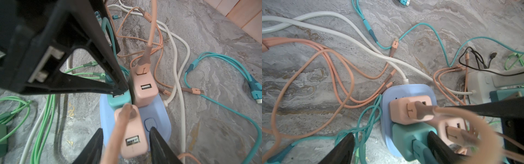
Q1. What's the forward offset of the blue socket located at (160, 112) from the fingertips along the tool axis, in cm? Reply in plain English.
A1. Depth-wise, along the approach, the blue socket located at (160, 112) lies in front of the fingers by 3.5 centimetres.

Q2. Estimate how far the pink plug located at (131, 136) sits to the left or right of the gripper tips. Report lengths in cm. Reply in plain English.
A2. For the fingers to line up with the pink plug located at (131, 136), the hand should shift 0.8 centimetres right.

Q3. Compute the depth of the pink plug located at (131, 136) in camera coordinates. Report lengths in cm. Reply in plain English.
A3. As far as I can tell, the pink plug located at (131, 136) is 8.4 centimetres from the camera.

